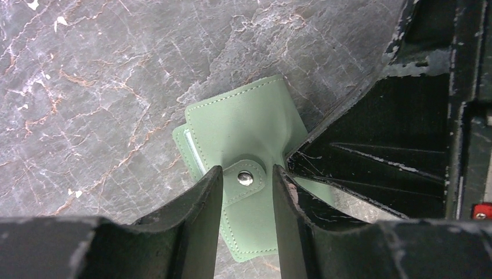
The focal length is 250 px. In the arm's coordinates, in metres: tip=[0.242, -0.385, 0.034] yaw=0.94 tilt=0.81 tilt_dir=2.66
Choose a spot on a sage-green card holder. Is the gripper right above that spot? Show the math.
Sage-green card holder: pixel (243, 129)
Where the gripper would land: (246, 171)
Error right in the image ≈ -0.001 m
Error up in the image ≈ 0.025 m
Image right, in the arm's axes = (cos(yaw), sin(yaw)) = (cos(0.94), sin(0.94)) = (0.590, 0.808)
Image up, in the arm's axes = (-sin(yaw), cos(yaw)) = (-0.808, 0.590)
Move = error right × image right + error up × image up = -0.001 × (0.590, 0.808) + 0.025 × (-0.808, 0.590) = (-0.021, 0.014) m
New position = tip + move = (0.242, -0.385) + (-0.021, 0.014) = (0.221, -0.371) m
Distance to move = √((-0.021)² + 0.014²) = 0.025 m
Lined up (within 0.02 m)? 0.025 ≥ 0.02, so no
